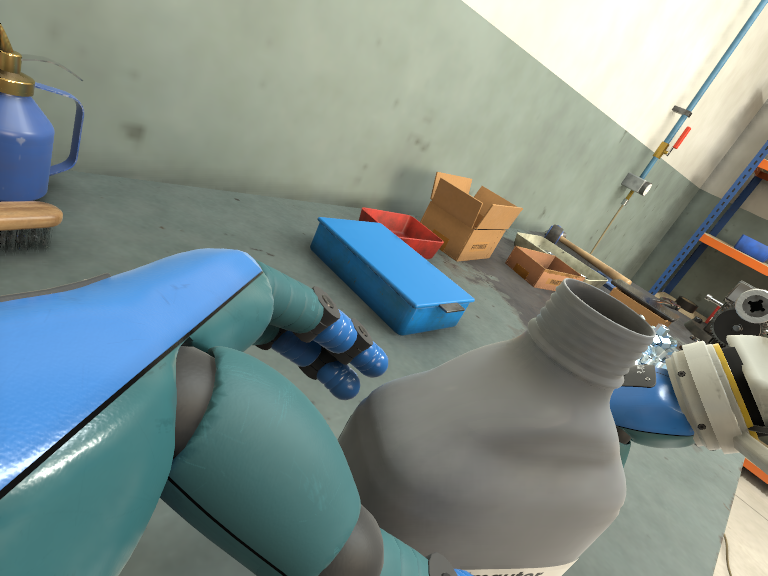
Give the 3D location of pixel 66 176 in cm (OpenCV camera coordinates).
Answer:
(-36.4, -12.8, 53.1)

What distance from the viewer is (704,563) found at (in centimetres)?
42.7

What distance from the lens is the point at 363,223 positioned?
681 mm

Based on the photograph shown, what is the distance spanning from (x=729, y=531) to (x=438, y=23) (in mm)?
2260

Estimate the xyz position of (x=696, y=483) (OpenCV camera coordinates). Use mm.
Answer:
(370, 231, 548)

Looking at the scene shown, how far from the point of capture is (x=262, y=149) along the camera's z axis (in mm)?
739

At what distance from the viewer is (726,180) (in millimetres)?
2735

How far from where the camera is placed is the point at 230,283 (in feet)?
0.359

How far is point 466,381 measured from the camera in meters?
0.159

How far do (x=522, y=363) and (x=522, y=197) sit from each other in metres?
1.338

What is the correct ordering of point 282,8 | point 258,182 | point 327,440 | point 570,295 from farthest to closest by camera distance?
point 258,182 → point 282,8 → point 570,295 → point 327,440

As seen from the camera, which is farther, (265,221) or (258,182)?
(258,182)

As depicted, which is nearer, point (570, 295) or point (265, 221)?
point (570, 295)

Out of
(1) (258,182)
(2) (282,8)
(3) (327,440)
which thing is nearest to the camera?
(3) (327,440)

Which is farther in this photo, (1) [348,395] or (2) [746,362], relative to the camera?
(2) [746,362]

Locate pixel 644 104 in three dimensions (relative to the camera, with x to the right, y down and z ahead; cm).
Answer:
(89.0, -62.7, 158.1)

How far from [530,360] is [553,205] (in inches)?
61.31

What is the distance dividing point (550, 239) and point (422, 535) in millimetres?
1299

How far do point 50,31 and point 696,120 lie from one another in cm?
235.8

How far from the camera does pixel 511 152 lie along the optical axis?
121.7 cm

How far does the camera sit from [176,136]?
2.104 ft

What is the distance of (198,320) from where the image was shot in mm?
91

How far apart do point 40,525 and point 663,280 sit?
2.984 meters
